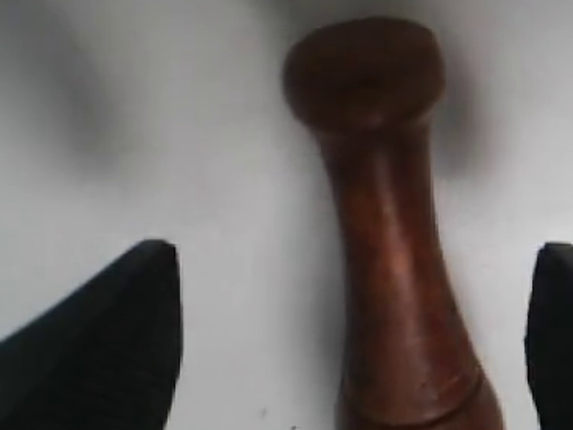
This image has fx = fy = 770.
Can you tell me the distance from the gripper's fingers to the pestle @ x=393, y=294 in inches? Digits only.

0.4

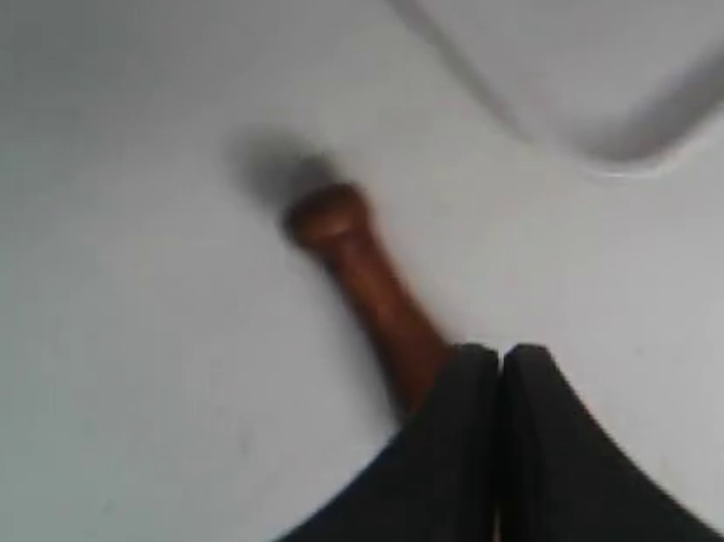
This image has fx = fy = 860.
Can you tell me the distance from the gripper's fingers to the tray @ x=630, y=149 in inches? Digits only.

5.7

